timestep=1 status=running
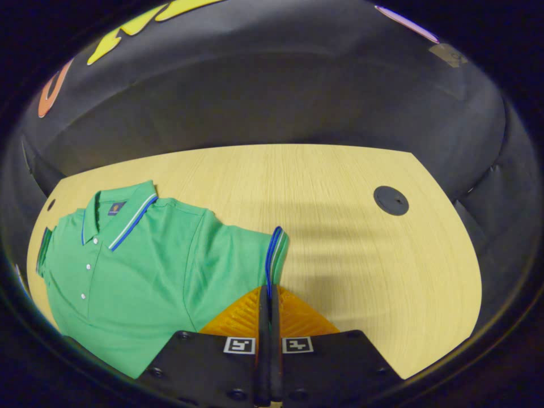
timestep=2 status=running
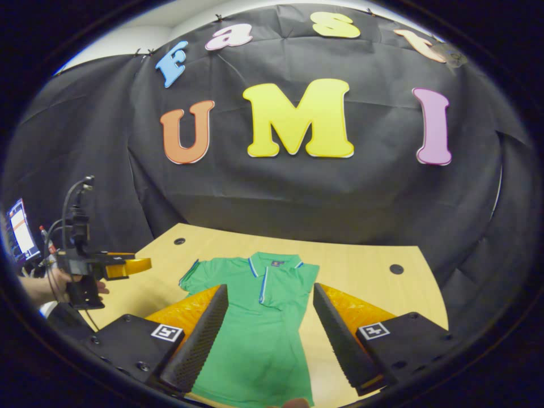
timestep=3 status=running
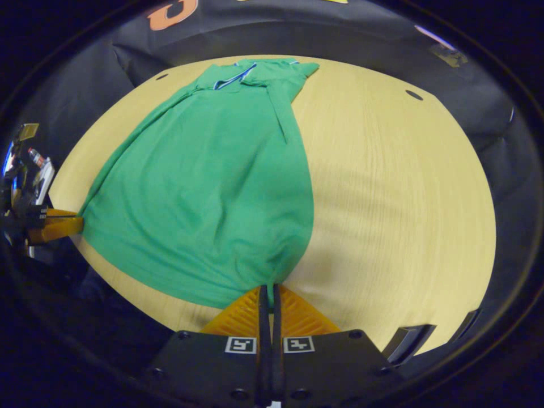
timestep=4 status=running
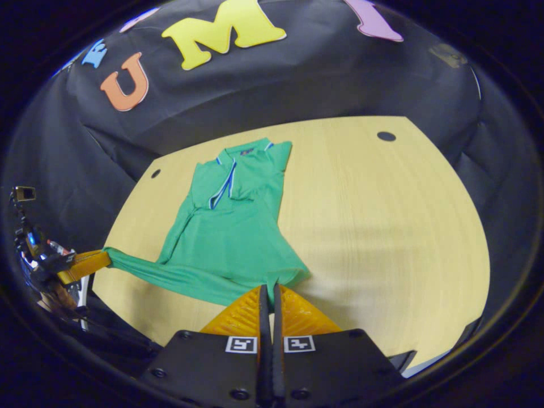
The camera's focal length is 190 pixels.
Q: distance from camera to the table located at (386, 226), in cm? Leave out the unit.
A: 25.3
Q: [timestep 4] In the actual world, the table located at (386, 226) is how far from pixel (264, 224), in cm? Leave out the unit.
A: 21.4
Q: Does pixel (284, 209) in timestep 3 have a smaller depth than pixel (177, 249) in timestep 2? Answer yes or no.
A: yes
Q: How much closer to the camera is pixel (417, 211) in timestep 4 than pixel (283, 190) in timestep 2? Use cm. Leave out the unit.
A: 37.9
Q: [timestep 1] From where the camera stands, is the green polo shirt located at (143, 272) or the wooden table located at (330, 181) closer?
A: green polo shirt
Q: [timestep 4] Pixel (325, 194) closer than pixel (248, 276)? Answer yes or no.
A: no
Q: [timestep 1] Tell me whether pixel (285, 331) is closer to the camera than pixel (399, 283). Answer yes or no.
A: yes
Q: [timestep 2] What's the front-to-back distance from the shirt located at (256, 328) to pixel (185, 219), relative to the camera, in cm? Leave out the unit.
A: 52.9
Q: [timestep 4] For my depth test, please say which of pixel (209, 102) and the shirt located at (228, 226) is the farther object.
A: pixel (209, 102)
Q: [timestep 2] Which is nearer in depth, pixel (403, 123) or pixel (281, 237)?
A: pixel (403, 123)
